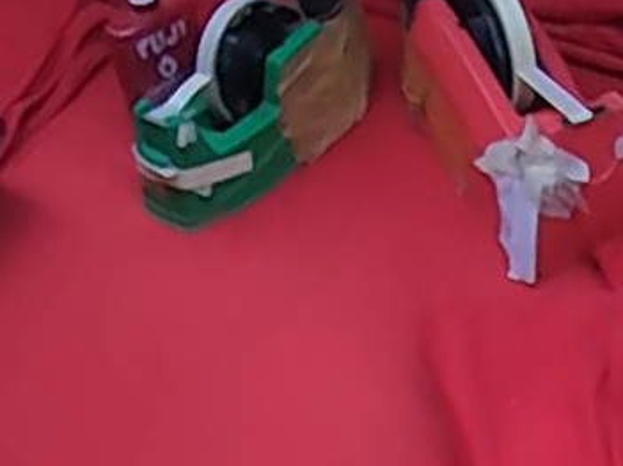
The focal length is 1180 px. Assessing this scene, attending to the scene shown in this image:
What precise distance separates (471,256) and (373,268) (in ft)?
0.185

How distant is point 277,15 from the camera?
0.776 m

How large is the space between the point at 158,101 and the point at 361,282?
171 mm

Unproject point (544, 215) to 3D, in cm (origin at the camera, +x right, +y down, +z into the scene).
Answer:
(12.6, -1.0, 63.5)

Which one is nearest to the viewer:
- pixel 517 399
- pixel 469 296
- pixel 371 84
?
pixel 517 399

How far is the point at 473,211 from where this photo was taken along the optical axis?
71.6 centimetres

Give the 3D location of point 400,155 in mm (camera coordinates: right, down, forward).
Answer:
(58, -51, 772)

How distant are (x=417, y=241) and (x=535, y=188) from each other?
0.093 meters

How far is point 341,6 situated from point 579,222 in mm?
229

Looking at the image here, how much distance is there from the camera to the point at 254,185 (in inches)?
29.25

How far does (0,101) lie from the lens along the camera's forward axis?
83.9 cm

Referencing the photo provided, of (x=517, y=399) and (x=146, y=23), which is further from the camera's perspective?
(x=146, y=23)

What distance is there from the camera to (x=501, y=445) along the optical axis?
1.676ft

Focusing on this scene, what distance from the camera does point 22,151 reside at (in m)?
0.815

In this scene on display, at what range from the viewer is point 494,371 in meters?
0.553

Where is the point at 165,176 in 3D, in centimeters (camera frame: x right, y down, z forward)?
(-8.6, -3.4, 71.6)

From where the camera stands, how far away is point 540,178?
0.626m

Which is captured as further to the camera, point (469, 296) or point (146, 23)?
point (146, 23)

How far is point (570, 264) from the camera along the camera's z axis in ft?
2.139

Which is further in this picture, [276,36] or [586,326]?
[276,36]

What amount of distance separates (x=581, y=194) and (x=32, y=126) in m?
0.395

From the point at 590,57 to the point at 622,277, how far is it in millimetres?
221

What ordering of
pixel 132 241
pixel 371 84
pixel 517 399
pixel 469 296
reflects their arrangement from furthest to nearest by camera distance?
pixel 371 84 → pixel 132 241 → pixel 469 296 → pixel 517 399
